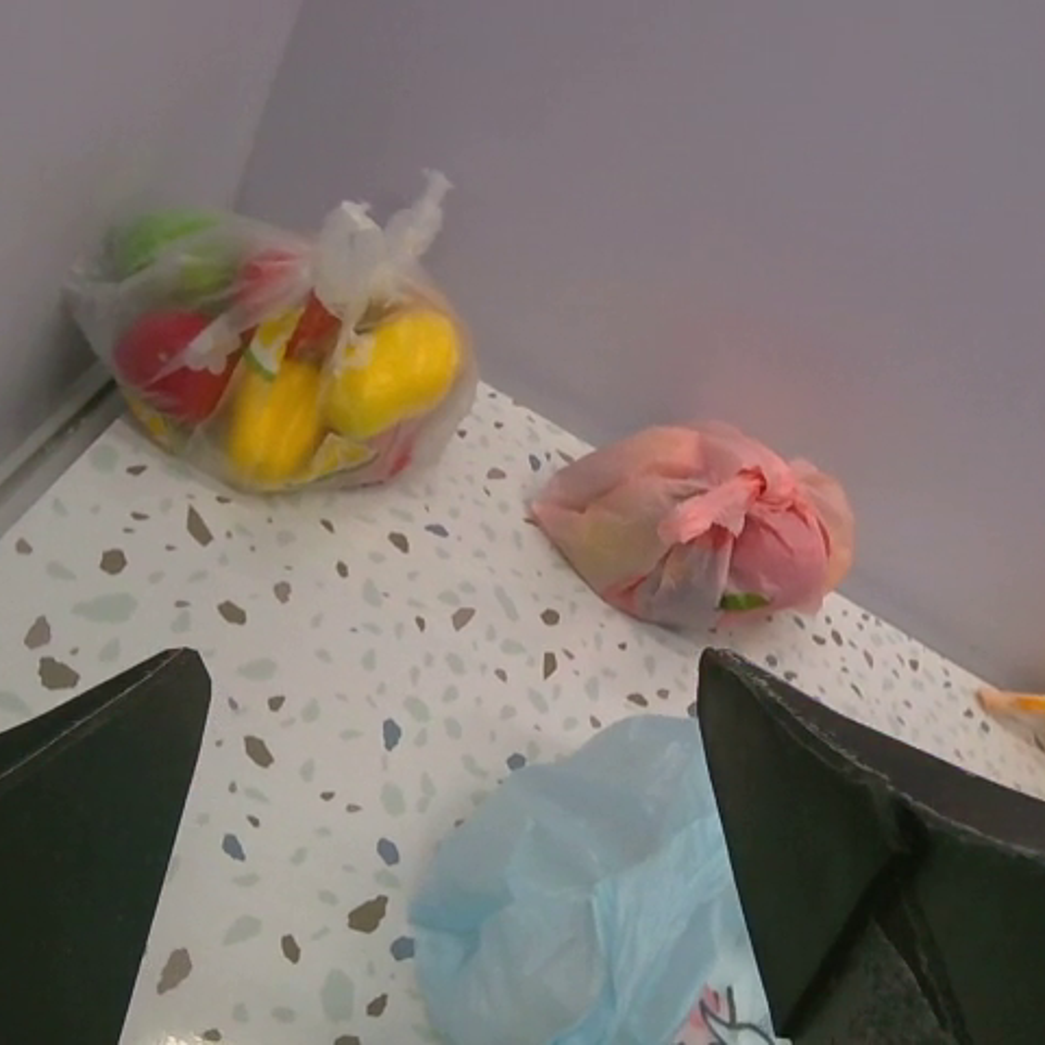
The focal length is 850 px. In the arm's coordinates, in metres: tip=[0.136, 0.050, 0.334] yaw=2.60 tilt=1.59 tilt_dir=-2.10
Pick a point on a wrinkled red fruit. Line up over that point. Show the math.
Wrinkled red fruit: pixel (188, 392)
Where the gripper would land: below the image
Error right in the image ≈ -0.068 m
Error up in the image ≈ 0.351 m
Image right, in the arm's axes = (cos(yaw), sin(yaw)) = (cos(2.60), sin(2.60)) = (-0.857, 0.516)
Image up, in the arm's axes = (-sin(yaw), cos(yaw)) = (-0.516, -0.857)
Move = error right · image right + error up · image up = -0.068 · (-0.857, 0.516) + 0.351 · (-0.516, -0.857) = (-0.123, -0.336) m
Target = tip + move = (0.136, 0.050) + (-0.123, -0.336) = (0.013, -0.286) m
Distance to move = √((-0.123)² + (-0.336)²) = 0.358 m
Lined up to begin with (within 0.02 m)? 0.358 ≥ 0.02, so no
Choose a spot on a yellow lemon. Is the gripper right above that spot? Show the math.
Yellow lemon: pixel (397, 371)
Where the gripper would land: below the image
Error right in the image ≈ 0.051 m
Error up in the image ≈ 0.384 m
Image right, in the arm's axes = (cos(yaw), sin(yaw)) = (cos(2.60), sin(2.60)) = (-0.857, 0.516)
Image up, in the arm's axes = (-sin(yaw), cos(yaw)) = (-0.516, -0.857)
Move = error right · image right + error up · image up = 0.051 · (-0.857, 0.516) + 0.384 · (-0.516, -0.857) = (-0.242, -0.303) m
Target = tip + move = (0.136, 0.050) + (-0.242, -0.303) = (-0.106, -0.253) m
Distance to move = √((-0.242)² + (-0.303)²) = 0.388 m
Lined up (within 0.02 m)? 0.388 ≥ 0.02, so no
